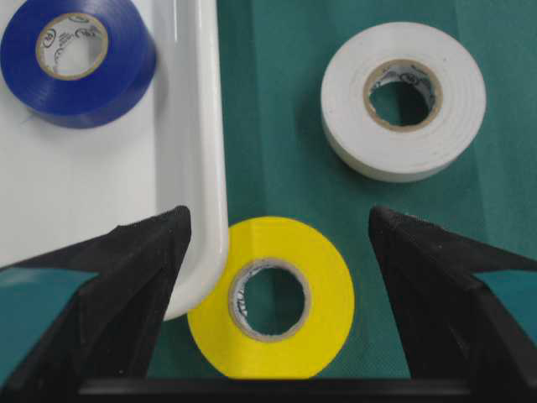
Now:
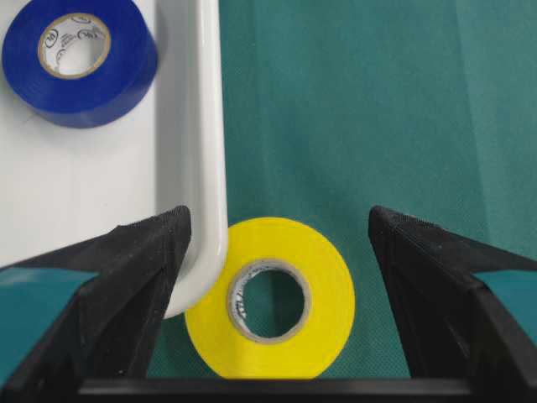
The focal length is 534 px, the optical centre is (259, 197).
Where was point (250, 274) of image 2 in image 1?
[251, 273]
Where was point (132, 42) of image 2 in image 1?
[130, 42]
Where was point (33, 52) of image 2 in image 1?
[32, 52]
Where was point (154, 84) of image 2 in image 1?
[153, 84]
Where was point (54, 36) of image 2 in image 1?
[52, 36]
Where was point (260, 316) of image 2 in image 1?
[261, 314]
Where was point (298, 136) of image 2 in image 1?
[297, 135]
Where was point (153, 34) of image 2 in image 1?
[152, 33]
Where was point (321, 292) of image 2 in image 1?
[322, 291]
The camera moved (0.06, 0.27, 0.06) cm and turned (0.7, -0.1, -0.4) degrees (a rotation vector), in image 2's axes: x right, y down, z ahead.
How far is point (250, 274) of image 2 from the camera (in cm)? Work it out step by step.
In image 1: (251, 273)
Lens distortion: small
With the camera's turn undone = (251, 273) rotated by (-0.7, 0.1, 0.4) degrees = (251, 280)
Shift in y = 280 - 274 = 6 px, too small to triangulate
Estimated depth ≈ 24.7 cm
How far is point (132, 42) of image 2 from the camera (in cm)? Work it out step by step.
In image 1: (130, 42)
Lens distortion: small
With the camera's turn undone = (130, 42) rotated by (-0.7, 0.1, 0.4) degrees = (132, 48)
Shift in y = 48 - 42 = 6 px, too small to triangulate
Estimated depth ≈ 26.4 cm
